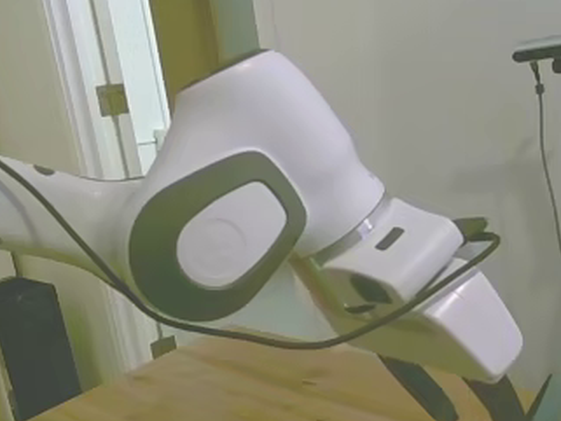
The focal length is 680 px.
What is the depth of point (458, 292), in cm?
42.5
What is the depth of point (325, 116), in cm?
44.3
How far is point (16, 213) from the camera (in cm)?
45.6
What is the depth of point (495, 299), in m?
0.43
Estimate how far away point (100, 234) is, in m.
0.48
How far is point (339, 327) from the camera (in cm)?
58.4
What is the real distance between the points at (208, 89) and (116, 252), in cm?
11.7
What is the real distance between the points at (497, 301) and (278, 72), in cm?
19.9
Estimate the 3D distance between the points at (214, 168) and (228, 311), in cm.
8.6
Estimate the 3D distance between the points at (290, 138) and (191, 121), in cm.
6.2
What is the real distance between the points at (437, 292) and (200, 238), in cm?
14.8
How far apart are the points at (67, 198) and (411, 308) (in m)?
0.25
